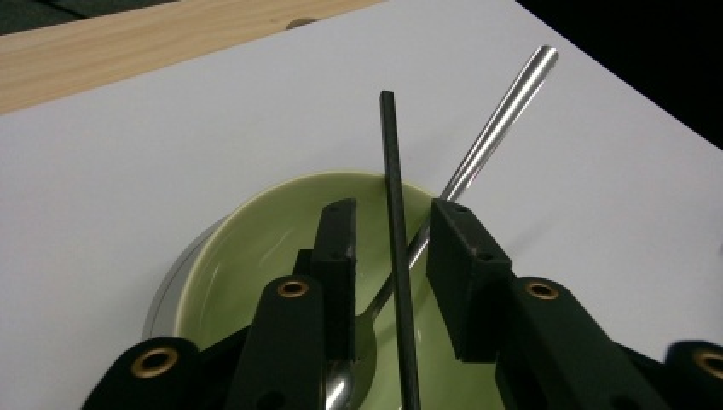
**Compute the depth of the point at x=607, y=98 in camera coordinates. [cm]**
35.5 centimeters.

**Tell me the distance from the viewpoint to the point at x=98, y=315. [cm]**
16.8 centimeters.

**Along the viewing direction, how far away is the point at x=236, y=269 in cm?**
14.4 centimeters.

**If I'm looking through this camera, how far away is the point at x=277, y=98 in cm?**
26.0 centimeters.

